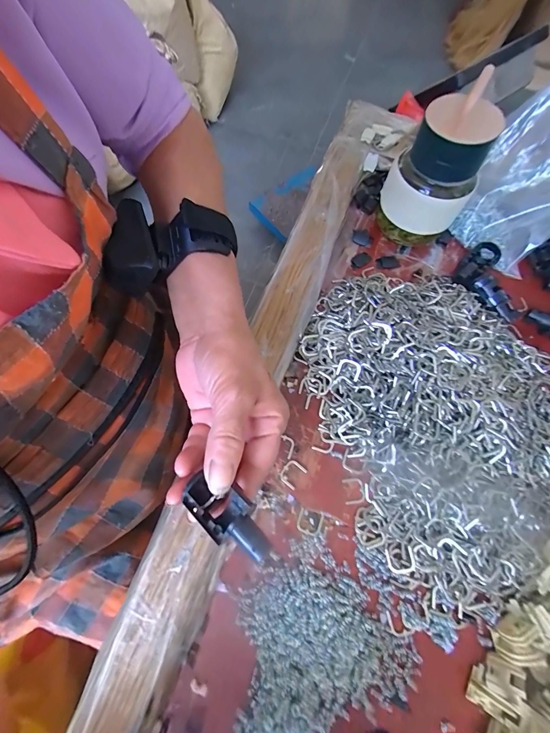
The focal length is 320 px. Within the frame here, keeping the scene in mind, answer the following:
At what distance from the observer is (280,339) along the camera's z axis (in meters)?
0.282

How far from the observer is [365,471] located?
0.251 metres

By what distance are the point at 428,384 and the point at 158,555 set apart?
8.78 inches

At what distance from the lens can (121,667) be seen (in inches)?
7.43

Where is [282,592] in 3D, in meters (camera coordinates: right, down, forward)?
(0.005, 0.154, 0.216)

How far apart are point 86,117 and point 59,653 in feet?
2.406

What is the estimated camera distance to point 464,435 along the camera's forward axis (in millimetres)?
231

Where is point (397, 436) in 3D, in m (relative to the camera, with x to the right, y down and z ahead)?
(0.095, 0.054, 0.248)

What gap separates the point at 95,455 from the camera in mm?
265

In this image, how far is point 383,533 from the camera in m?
0.232

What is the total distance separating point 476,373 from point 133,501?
12.50 inches

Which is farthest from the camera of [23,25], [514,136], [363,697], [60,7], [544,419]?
[514,136]

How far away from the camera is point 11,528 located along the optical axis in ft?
0.788

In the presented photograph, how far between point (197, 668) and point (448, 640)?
166mm

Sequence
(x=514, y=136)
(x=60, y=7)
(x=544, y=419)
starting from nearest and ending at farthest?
1. (x=60, y=7)
2. (x=544, y=419)
3. (x=514, y=136)

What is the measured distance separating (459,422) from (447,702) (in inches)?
7.01

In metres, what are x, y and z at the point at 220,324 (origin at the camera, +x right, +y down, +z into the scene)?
(-0.033, -0.025, 0.193)

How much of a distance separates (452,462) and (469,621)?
0.349ft

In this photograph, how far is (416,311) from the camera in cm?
26.9

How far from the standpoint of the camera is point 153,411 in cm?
30.5

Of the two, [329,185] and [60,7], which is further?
[329,185]

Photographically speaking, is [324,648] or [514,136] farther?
[514,136]

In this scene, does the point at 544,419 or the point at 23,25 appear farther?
the point at 544,419
